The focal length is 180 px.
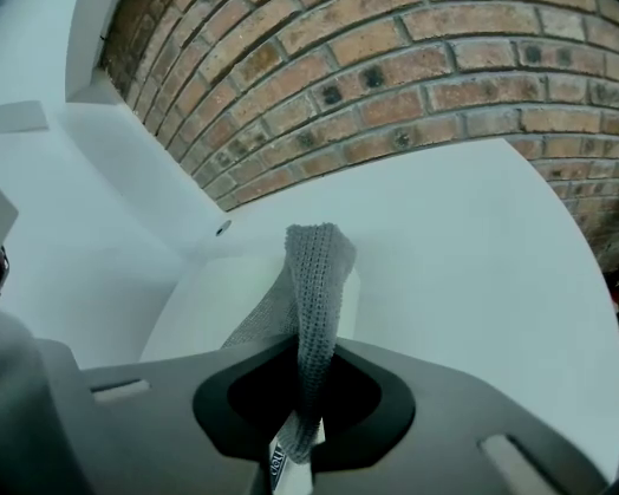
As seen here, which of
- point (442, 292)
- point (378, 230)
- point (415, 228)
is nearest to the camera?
point (442, 292)

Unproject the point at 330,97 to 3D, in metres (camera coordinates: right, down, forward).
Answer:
(0.035, -0.268, 0.263)

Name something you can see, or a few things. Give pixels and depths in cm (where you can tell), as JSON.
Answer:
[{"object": "cloth", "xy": [315, 297], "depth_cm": 7.4}, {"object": "board", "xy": [212, 306]}]

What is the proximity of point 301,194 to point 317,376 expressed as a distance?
1.226 feet

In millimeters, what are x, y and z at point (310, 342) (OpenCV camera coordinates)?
(0, 42, 73)

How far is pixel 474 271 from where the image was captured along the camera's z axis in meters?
0.13

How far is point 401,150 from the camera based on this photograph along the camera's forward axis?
301mm

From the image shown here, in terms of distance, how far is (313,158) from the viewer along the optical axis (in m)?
0.37

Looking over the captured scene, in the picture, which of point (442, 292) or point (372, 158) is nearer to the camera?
point (442, 292)

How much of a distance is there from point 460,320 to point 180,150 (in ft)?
2.33

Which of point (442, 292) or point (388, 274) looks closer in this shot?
point (442, 292)

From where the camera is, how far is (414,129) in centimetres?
26.1

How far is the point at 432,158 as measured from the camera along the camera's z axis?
0.25 meters

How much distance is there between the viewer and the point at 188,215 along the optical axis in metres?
0.53

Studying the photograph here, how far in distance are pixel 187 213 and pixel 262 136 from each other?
1.225 feet

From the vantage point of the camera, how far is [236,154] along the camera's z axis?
0.41m

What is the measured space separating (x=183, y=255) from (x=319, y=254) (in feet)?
1.99

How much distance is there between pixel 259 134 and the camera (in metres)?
0.36
